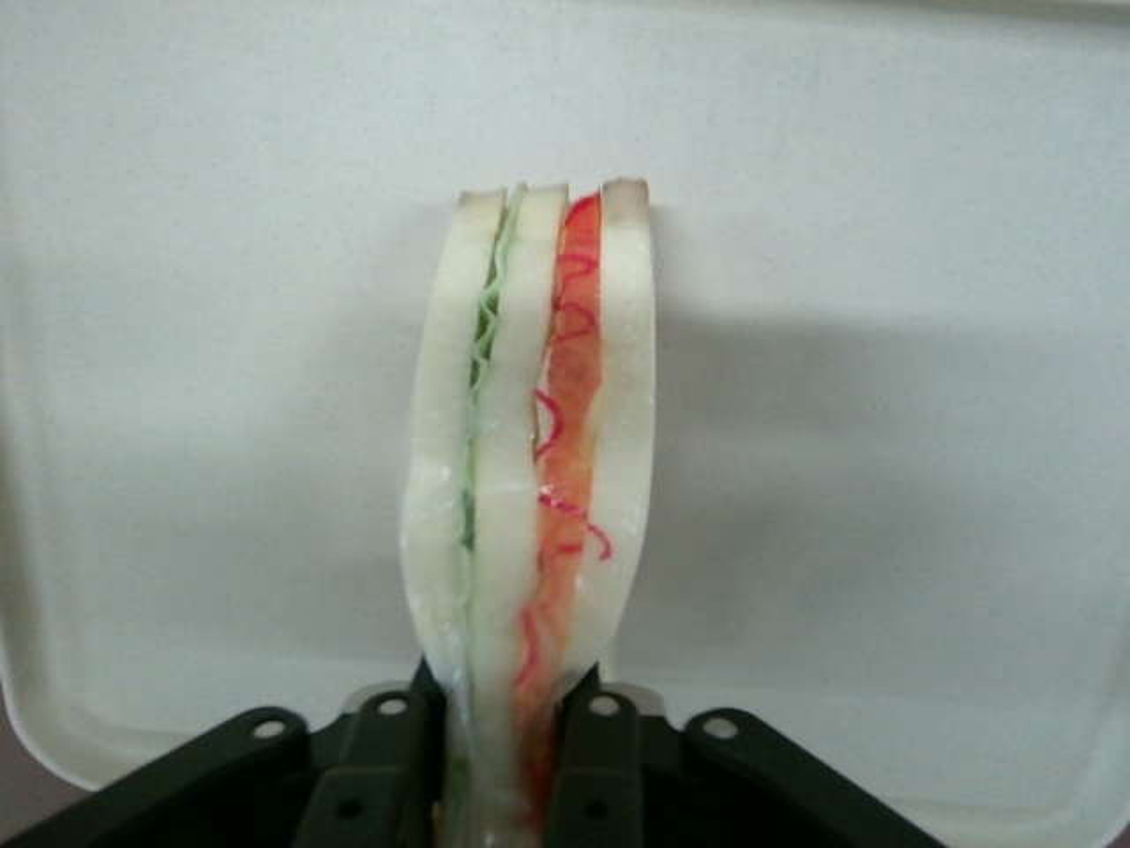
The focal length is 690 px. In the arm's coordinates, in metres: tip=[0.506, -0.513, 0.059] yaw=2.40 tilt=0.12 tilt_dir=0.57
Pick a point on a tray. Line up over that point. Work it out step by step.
Tray: pixel (919, 530)
Spot straight below the gripper: (519, 652)
Offset right in the picture ≈ 0.118 m
Offset up in the picture ≈ 0.007 m
Picture right, in the arm's axes = (cos(yaw), sin(yaw)) = (cos(2.40), sin(2.40)) = (-0.737, 0.675)
Picture up, in the arm's axes = (-sin(yaw), cos(yaw)) = (-0.675, -0.737)
Move = offset right × picture right + offset up × picture up = 0.118 × (-0.737, 0.675) + 0.007 × (-0.675, -0.737) = (-0.092, 0.074) m
Target = tip + move = (0.506, -0.513) + (-0.092, 0.074) = (0.414, -0.439) m
Distance to move = √((-0.092)² + 0.074²) = 0.118 m
Already lined up (within 0.02 m)? 0.118 ≥ 0.02, so no
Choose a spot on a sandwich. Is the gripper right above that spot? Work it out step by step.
Sandwich: pixel (530, 477)
Spot straight below the gripper: (519, 652)
Offset right in the picture ≈ 0.007 m
Offset up in the picture ≈ 0.052 m
Picture right, in the arm's axes = (cos(yaw), sin(yaw)) = (cos(2.40), sin(2.40)) = (-0.737, 0.675)
Picture up, in the arm's axes = (-sin(yaw), cos(yaw)) = (-0.675, -0.737)
Move = offset right × picture right + offset up × picture up = 0.007 × (-0.737, 0.675) + 0.052 × (-0.675, -0.737) = (-0.040, -0.034) m
Target = tip + move = (0.506, -0.513) + (-0.040, -0.034) = (0.466, -0.547) m
Distance to move = √((-0.040)² + (-0.034)²) = 0.052 m
Lined up (within 0.02 m)? 0.052 ≥ 0.02, so no
